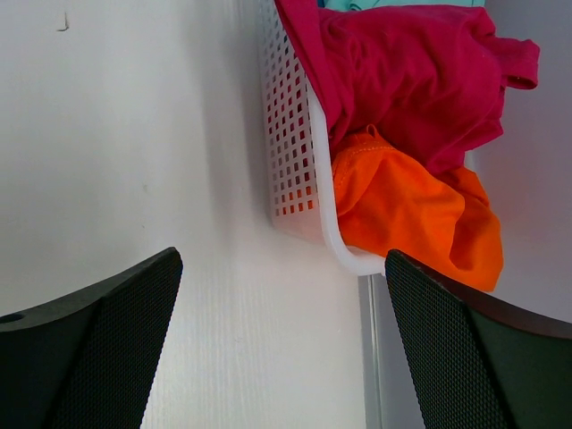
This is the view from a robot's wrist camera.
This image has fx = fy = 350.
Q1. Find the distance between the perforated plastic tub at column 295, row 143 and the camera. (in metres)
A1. 0.27 m

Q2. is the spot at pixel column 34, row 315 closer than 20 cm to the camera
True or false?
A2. true

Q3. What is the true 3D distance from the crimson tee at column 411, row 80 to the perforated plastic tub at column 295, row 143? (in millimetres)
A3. 96 mm

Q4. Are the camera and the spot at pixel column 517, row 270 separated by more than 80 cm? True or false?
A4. false

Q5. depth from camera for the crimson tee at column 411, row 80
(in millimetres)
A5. 252 mm

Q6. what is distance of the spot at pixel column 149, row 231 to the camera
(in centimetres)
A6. 25 cm

